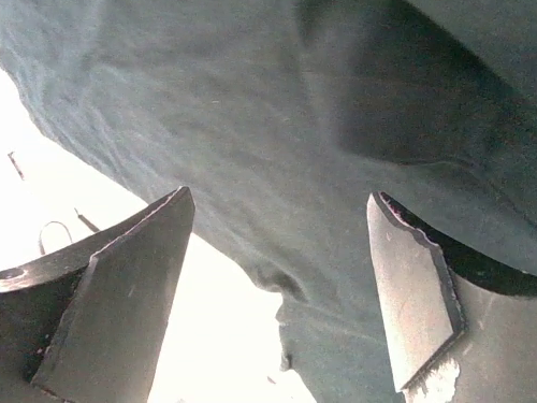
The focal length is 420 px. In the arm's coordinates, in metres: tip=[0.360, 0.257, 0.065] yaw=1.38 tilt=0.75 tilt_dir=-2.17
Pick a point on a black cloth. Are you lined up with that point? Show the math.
Black cloth: at (244, 45)
Going straight down, the gripper lands at: (345, 149)
Gap right in the picture ≈ -0.055 m
Gap up in the picture ≈ 0.031 m
Picture right, in the arm's axes = (cos(yaw), sin(yaw)) = (cos(1.38), sin(1.38)) = (0.190, 0.982)
Picture up, in the arm's axes = (-sin(yaw), cos(yaw)) = (-0.982, 0.190)
Move = gap right × picture right + gap up × picture up = -0.055 × (0.190, 0.982) + 0.031 × (-0.982, 0.190) = (-0.041, -0.048) m
New position = tip + move = (0.360, 0.257) + (-0.041, -0.048) = (0.319, 0.209) m
Distance to move = √((-0.041)² + (-0.048)²) = 0.063 m
Lined up (within 0.02 m)? 0.063 ≥ 0.02, so no
